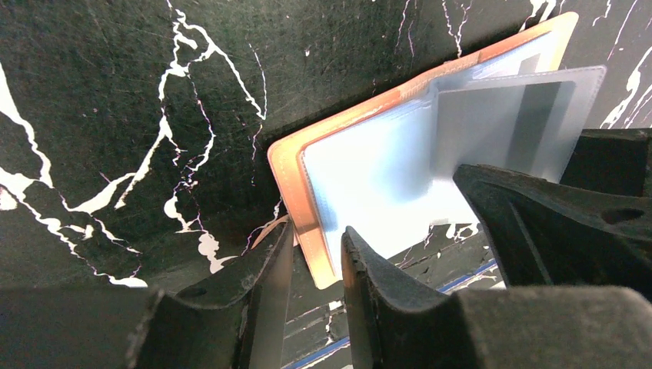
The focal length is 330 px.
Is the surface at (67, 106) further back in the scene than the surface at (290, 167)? No
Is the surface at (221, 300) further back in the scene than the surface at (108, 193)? No
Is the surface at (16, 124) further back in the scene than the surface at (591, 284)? No
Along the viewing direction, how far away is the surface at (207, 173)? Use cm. Approximately 12.0cm
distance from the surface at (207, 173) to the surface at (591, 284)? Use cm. Approximately 13.8cm
